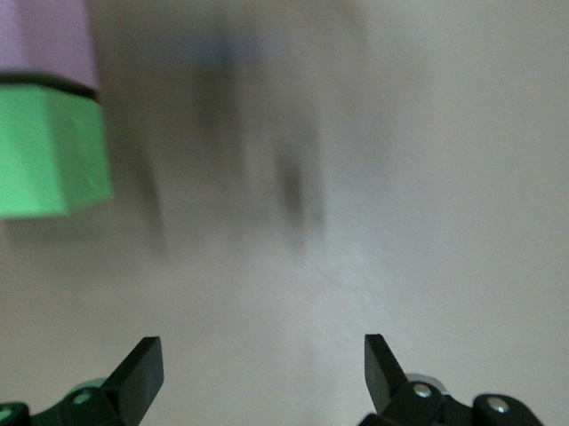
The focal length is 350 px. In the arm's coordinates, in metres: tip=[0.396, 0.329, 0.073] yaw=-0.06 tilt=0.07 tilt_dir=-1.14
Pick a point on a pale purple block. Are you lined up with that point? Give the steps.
Pale purple block: at (44, 33)
Where the gripper would land: (266, 280)
Gap right in the picture ≈ -0.109 m
Gap up in the picture ≈ 0.150 m
Picture right, in the arm's axes = (cos(yaw), sin(yaw)) = (cos(-0.06), sin(-0.06)) = (0.998, -0.060)
Picture up, in the arm's axes = (-sin(yaw), cos(yaw)) = (0.060, 0.998)
Move = gap right · picture right + gap up · picture up = -0.109 · (0.998, -0.060) + 0.150 · (0.060, 0.998) = (-0.100, 0.156) m
Goal = tip + move = (0.396, 0.329) + (-0.100, 0.156) = (0.296, 0.485) m
Length of the move = √((-0.100)² + 0.156²) = 0.185 m
Lined up (within 0.02 m)? 0.185 ≥ 0.02, so no
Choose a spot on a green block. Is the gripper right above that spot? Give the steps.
Green block: at (54, 161)
Where the gripper would land: (266, 280)
Gap right in the picture ≈ -0.095 m
Gap up in the picture ≈ 0.084 m
Picture right, in the arm's axes = (cos(yaw), sin(yaw)) = (cos(-0.06), sin(-0.06)) = (0.998, -0.060)
Picture up, in the arm's axes = (-sin(yaw), cos(yaw)) = (0.060, 0.998)
Move = gap right · picture right + gap up · picture up = -0.095 · (0.998, -0.060) + 0.084 · (0.060, 0.998) = (-0.090, 0.090) m
Goal = tip + move = (0.396, 0.329) + (-0.090, 0.090) = (0.306, 0.419) m
Length of the move = √((-0.090)² + 0.090²) = 0.127 m
Lined up (within 0.02 m)? 0.127 ≥ 0.02, so no
